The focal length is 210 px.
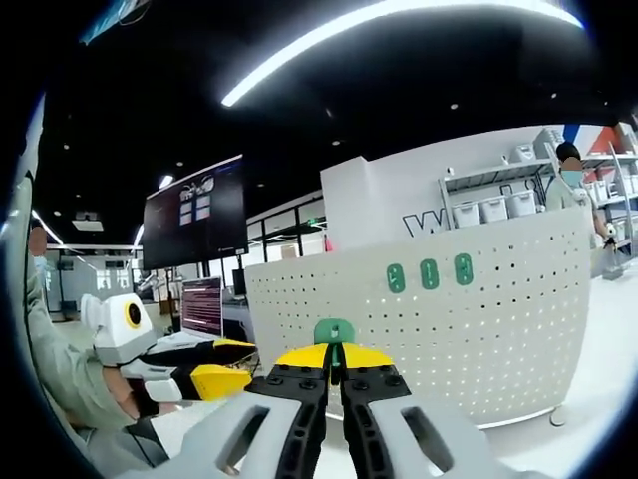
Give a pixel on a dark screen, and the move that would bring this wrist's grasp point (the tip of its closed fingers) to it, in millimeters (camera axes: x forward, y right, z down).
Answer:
(194, 225), offset (525, -500, -130)

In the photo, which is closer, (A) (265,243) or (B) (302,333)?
(B) (302,333)

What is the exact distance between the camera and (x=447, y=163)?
234.2 cm

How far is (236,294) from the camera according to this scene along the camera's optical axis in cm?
275.1

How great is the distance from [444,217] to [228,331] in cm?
316.7

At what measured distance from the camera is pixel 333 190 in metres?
3.07

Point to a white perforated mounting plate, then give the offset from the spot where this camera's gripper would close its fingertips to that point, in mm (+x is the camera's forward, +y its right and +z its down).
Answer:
(499, 339), offset (84, 239, 83)

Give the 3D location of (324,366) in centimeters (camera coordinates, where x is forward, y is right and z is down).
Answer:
(7.9, -0.2, 5.2)

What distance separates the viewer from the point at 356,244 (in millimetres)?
2838

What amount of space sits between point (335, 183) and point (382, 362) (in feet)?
10.28

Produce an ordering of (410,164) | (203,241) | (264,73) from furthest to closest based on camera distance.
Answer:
(410,164)
(264,73)
(203,241)

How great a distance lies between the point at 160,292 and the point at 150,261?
3.63 meters

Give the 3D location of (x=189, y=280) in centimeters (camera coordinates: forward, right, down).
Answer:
(78.7, -62.5, 15.8)

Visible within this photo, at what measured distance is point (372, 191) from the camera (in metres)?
2.81

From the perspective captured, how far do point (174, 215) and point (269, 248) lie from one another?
4.18 meters

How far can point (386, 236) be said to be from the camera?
9.084ft

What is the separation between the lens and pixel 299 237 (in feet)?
14.07

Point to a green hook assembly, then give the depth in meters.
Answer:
(334, 330), 0.129 meters

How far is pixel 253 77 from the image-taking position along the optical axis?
1147 millimetres

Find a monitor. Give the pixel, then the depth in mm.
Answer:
[202, 304], 704 mm
